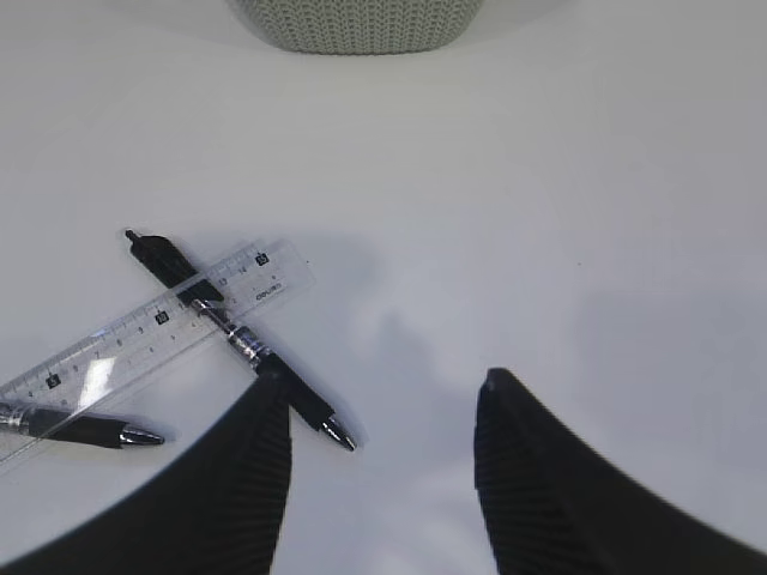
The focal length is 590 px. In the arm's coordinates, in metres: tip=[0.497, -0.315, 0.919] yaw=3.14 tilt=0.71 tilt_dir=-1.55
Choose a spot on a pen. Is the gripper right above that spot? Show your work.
Pen: pixel (239, 340)
Going straight down, the gripper lands at: (380, 414)
Gap right in the picture: about -0.061 m
Gap up in the picture: about 0.032 m
Picture right, in the arm's axes = (cos(yaw), sin(yaw)) = (cos(3.14), sin(3.14)) = (-1.000, 0.002)
Picture up, in the arm's axes = (-sin(yaw), cos(yaw)) = (-0.002, -1.000)
Move = gap right * picture right + gap up * picture up = -0.061 * (-1.000, 0.002) + 0.032 * (-0.002, -1.000) = (0.061, -0.032) m
New position = tip + move = (0.497, -0.315) + (0.061, -0.032) = (0.558, -0.347) m
Distance to move = sqrt(0.061^2 + (-0.032)^2) = 0.069 m
Lined up (within 0.02 m)? 0.069 >= 0.02, so no
